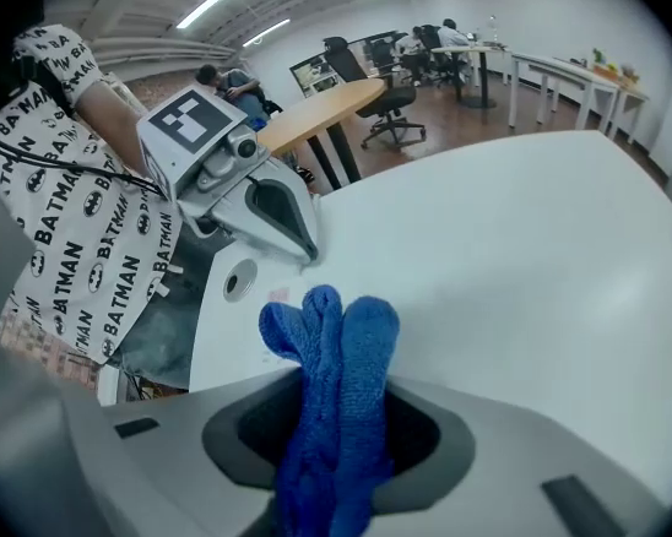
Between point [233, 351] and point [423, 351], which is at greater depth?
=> point [233, 351]
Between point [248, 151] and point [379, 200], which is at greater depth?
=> point [379, 200]
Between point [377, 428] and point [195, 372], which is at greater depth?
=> point [195, 372]
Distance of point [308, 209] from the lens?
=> roughly 0.192 metres
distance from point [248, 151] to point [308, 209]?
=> roughly 0.082 metres
